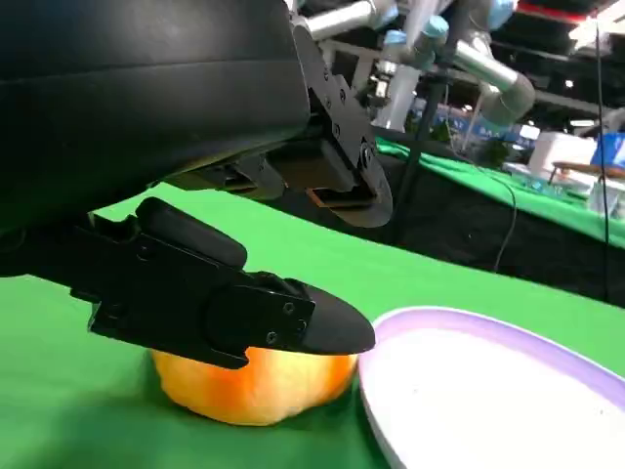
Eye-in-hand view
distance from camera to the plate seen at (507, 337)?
27.4 cm
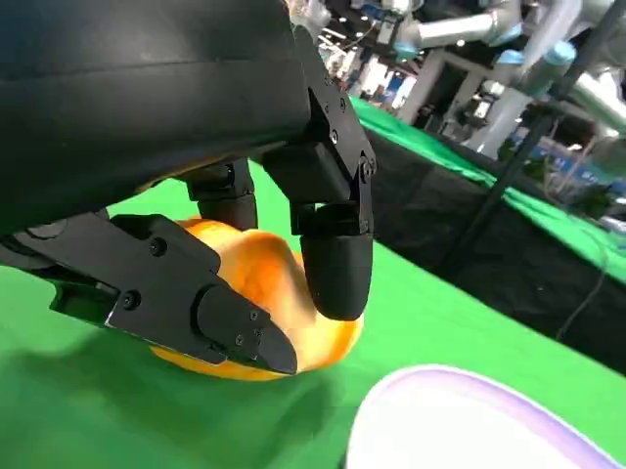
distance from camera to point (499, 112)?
138.2 cm
